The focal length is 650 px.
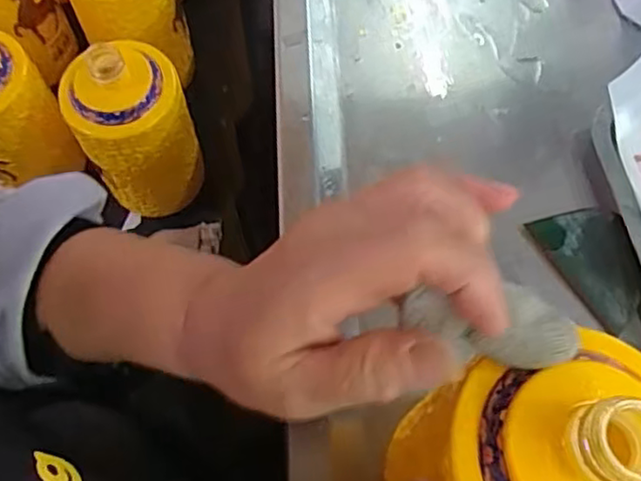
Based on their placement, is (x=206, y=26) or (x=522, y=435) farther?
(x=206, y=26)

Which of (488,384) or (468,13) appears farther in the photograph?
(468,13)

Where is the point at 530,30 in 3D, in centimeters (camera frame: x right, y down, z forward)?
(15.7, -15.7, 49.0)

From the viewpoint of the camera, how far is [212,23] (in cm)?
82.8

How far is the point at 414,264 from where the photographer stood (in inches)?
7.80

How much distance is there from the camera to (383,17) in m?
0.487

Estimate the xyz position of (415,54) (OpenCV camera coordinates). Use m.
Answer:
(0.070, -0.136, 0.477)

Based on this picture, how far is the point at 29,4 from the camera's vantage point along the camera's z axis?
1.856 feet

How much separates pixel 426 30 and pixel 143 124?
0.720ft

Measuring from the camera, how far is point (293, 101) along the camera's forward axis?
444mm

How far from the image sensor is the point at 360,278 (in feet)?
0.669

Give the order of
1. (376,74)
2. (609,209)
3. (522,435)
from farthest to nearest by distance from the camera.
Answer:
(376,74)
(609,209)
(522,435)

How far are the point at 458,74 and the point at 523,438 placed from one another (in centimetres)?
32.4

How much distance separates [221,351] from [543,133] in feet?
0.995

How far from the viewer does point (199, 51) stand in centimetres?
82.8

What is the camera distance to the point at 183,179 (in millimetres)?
561

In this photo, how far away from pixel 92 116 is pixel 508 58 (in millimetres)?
304

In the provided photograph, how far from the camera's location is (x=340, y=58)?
46.9 centimetres

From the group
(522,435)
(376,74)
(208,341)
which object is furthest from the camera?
(376,74)

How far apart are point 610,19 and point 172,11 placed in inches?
14.04

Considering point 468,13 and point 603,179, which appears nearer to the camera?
point 603,179

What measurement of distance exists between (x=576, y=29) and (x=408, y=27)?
4.98 inches

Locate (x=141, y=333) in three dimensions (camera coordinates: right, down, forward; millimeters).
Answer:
(-76, 40, 277)
